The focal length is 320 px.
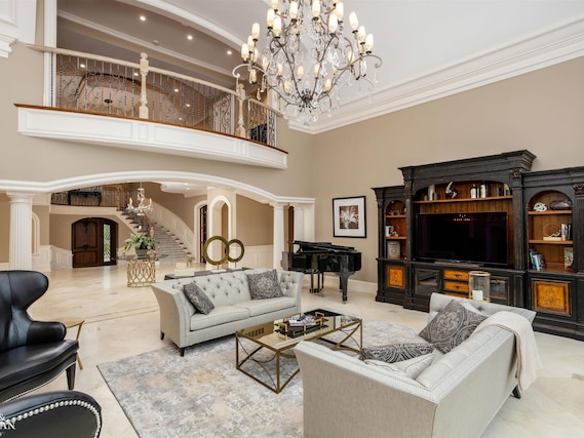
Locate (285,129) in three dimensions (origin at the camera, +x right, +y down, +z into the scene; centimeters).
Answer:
(-16, -218, 778)

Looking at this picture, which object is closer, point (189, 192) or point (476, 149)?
point (476, 149)

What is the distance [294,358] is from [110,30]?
27.9 ft

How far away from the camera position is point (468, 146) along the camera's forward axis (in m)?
5.73

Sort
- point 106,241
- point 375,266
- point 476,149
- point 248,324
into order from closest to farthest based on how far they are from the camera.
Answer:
point 248,324 < point 476,149 < point 375,266 < point 106,241

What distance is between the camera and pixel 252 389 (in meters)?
2.96

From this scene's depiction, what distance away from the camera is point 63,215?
1153cm

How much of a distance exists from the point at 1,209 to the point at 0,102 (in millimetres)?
4051

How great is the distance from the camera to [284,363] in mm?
3523

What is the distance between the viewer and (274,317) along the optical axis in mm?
4536

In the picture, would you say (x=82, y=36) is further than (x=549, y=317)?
Yes

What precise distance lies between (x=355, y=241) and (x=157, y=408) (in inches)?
218

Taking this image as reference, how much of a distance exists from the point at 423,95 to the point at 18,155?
6.83 m

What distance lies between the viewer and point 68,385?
279 cm

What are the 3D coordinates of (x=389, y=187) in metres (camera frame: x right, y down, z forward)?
(1.90, -0.62, 6.32)

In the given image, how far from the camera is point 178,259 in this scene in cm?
1266

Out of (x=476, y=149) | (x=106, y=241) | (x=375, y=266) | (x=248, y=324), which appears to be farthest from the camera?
(x=106, y=241)

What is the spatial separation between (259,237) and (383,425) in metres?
8.57

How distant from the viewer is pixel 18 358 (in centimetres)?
243

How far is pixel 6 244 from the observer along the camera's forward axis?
7.07m

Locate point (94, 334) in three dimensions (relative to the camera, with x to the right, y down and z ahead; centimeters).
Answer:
(-280, 165, 442)

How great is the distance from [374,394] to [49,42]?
21.1ft
